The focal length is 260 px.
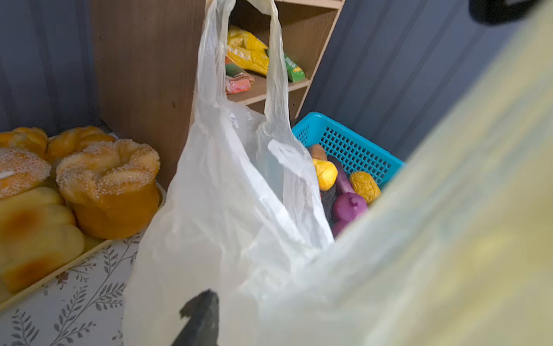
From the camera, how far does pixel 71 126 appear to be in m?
0.48

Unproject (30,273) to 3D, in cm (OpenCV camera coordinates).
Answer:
(-27.0, 10.2, 29.4)

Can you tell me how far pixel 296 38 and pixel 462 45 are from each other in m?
0.32

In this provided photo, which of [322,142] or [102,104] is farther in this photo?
[322,142]

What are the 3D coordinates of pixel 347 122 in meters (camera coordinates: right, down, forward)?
(0.180, -0.122, 0.654)

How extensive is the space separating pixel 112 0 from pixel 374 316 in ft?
1.50

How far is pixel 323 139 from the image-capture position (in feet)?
2.06

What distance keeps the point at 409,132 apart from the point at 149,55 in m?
0.54

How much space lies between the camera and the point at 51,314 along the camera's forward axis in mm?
301

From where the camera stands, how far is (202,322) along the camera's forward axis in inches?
3.15

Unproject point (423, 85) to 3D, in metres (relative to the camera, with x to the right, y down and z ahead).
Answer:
(0.309, -0.173, 0.536)

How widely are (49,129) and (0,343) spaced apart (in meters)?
0.32

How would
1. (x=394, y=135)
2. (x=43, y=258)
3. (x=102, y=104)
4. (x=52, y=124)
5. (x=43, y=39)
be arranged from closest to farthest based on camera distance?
1. (x=43, y=258)
2. (x=43, y=39)
3. (x=52, y=124)
4. (x=102, y=104)
5. (x=394, y=135)

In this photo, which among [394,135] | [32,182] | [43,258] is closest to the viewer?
[43,258]

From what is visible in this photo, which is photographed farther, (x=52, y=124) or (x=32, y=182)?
(x=52, y=124)

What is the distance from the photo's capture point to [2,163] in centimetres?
30.8

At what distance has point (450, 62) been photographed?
1.625 feet

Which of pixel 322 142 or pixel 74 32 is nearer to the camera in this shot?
pixel 74 32

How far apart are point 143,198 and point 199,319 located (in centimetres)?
32.0

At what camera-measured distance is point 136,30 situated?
0.34 meters

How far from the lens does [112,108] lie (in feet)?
1.55

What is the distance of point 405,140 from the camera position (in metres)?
0.60

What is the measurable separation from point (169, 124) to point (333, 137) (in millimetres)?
379
